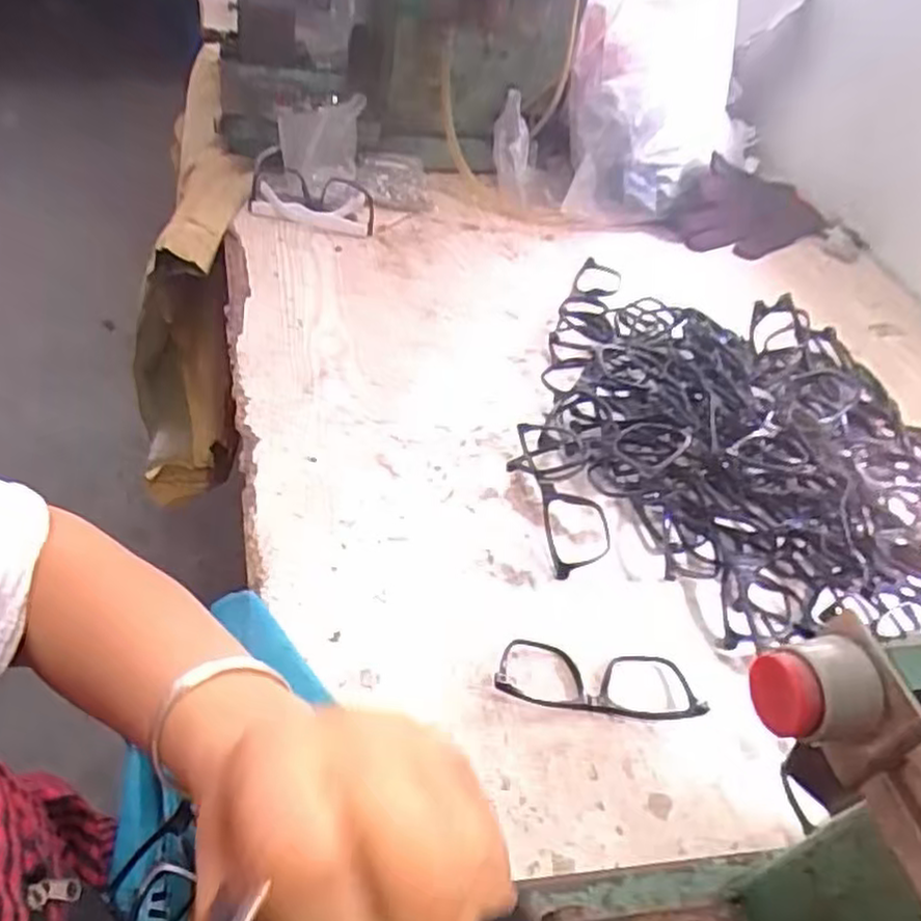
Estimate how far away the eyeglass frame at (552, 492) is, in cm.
65.9
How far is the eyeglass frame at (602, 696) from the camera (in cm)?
55.1
